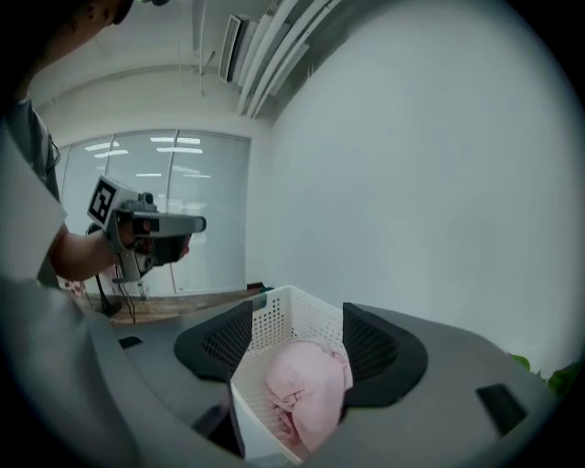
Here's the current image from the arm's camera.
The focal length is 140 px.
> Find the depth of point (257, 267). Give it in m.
2.035
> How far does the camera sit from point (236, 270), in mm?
1947
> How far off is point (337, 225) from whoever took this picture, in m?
0.738
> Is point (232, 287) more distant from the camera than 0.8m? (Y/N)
Y
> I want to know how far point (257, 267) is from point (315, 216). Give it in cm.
146.9
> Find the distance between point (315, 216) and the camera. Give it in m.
0.911
